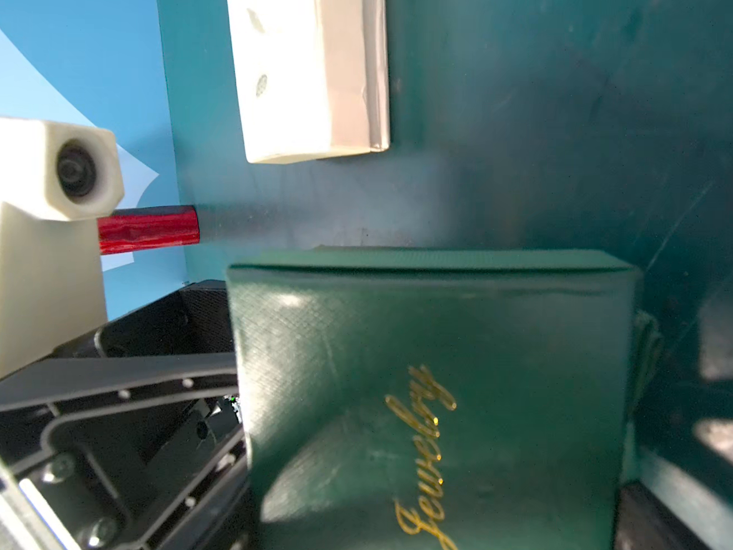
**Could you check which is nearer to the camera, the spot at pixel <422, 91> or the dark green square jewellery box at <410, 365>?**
The dark green square jewellery box at <410, 365>, I think.

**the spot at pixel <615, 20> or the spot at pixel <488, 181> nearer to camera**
The spot at pixel <615, 20>.

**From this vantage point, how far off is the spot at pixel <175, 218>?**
The camera is 48.9 centimeters from the spot at pixel <175, 218>.

